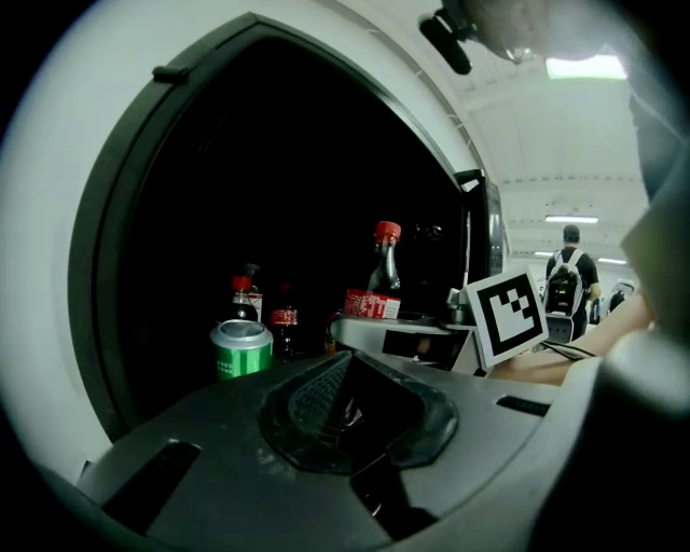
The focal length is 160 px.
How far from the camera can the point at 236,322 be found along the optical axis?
0.466ft

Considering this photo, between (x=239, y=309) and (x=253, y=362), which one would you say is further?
(x=239, y=309)

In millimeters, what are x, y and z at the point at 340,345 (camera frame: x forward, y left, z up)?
(137, 6, -63)

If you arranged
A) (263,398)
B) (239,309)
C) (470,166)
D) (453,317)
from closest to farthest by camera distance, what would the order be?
1. (263,398)
2. (453,317)
3. (239,309)
4. (470,166)

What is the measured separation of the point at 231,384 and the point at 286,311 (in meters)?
0.262

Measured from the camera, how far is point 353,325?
131mm

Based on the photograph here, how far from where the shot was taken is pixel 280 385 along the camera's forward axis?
0.063m

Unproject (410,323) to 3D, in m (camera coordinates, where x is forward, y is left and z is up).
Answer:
(0.124, -0.051, -0.041)

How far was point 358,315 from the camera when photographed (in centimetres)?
15.4

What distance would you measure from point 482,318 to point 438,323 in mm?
35

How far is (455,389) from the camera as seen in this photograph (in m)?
0.058

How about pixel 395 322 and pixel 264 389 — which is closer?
pixel 264 389

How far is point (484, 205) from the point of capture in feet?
0.645

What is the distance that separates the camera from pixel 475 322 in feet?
0.322

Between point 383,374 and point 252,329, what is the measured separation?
125 mm

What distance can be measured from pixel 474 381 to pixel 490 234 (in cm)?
23.0

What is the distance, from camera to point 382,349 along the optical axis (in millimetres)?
124

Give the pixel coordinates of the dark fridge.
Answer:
(270, 194)
